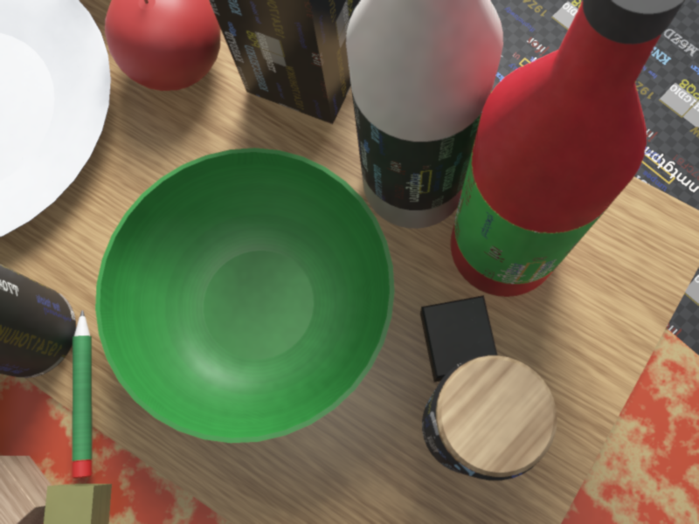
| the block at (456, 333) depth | 47.1 cm |
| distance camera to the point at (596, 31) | 23.9 cm |
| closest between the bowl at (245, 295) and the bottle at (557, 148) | the bottle |
